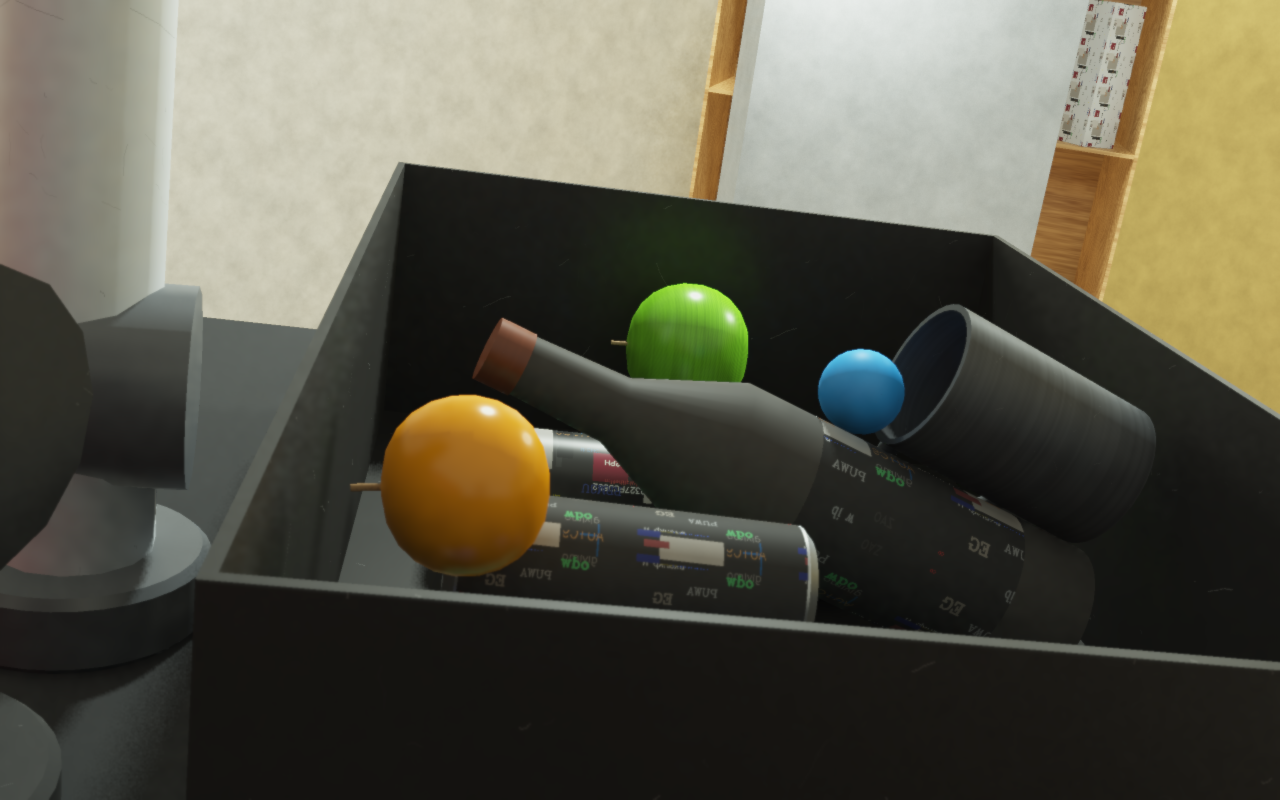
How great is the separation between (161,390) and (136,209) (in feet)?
0.248

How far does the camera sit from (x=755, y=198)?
6.499 feet

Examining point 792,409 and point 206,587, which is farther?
point 792,409

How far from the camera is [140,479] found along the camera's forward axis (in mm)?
584

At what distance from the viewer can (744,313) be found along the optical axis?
3.054 ft

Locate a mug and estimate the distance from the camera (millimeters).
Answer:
(1018,427), 619 millimeters

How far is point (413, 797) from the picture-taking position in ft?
1.118

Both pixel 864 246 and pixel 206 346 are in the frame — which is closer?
pixel 864 246

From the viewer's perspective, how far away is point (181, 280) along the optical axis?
319.1 centimetres

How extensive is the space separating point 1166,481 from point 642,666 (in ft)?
1.382

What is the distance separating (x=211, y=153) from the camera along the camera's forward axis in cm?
313.2

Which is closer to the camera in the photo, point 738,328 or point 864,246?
point 738,328

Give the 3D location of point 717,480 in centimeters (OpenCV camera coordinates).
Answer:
(3.4, 3.5, 60.3)

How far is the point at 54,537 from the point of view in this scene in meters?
0.582

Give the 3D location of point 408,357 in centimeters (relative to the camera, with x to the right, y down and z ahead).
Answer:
(-15.4, -2.8, 92.0)

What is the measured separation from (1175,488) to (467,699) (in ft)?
1.453

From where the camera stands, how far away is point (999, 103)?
1966 millimetres

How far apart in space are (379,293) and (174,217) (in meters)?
2.559
